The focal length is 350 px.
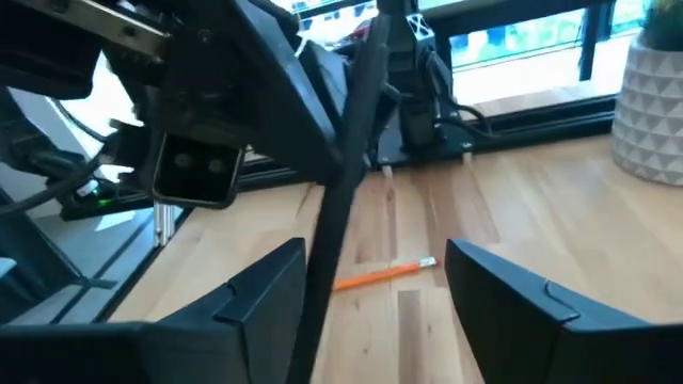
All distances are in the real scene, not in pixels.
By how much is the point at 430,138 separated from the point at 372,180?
0.316 feet

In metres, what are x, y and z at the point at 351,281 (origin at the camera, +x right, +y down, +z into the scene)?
(0.003, 0.084, 0.329)

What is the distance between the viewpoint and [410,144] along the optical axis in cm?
47.9

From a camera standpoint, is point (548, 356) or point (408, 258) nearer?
point (548, 356)

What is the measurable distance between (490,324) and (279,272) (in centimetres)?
5.0

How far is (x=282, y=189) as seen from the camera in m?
0.51

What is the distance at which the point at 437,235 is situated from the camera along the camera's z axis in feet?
1.16

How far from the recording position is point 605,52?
229.8cm

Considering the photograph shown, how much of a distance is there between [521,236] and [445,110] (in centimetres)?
20.9

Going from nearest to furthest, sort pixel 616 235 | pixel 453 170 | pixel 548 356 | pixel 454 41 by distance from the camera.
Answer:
pixel 548 356
pixel 616 235
pixel 453 170
pixel 454 41

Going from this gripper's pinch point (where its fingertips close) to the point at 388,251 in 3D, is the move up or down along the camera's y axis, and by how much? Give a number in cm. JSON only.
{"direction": "down", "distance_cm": 4.1}

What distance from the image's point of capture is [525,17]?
0.64m

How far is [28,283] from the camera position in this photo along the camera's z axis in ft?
5.36

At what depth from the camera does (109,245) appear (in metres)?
0.50

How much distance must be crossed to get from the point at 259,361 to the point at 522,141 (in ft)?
1.51

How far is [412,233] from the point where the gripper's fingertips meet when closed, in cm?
26.2

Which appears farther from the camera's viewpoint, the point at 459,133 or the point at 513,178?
the point at 459,133

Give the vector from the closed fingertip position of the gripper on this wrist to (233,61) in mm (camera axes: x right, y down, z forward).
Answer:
(-51, -64, 12)

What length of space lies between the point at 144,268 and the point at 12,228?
1.70 m

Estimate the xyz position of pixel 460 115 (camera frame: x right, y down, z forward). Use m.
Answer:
(0.160, -0.109, 0.493)

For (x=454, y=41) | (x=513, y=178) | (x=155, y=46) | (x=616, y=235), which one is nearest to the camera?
(x=155, y=46)

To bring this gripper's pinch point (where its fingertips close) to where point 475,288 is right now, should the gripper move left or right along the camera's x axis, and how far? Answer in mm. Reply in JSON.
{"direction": "right", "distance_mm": 21}

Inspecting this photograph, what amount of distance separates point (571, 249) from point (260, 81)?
0.981 ft

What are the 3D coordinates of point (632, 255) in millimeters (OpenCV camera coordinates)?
(231, 51, 279)

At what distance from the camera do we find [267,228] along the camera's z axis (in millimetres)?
436

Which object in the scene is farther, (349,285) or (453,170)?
(453,170)

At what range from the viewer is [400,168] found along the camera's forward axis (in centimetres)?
47.8
